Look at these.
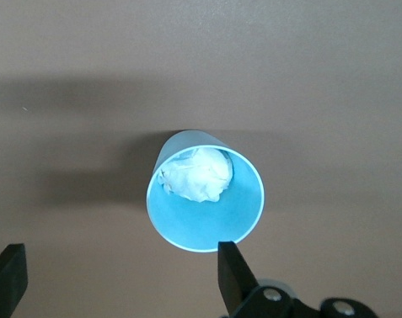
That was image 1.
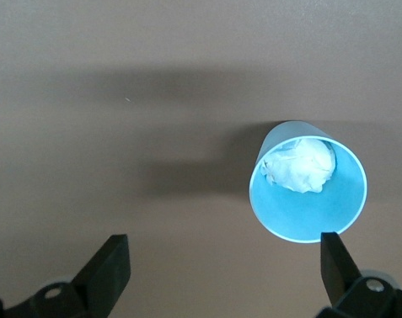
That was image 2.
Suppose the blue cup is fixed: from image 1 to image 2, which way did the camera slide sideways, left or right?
Left

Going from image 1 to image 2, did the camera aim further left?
Yes

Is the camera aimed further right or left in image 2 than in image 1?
Left

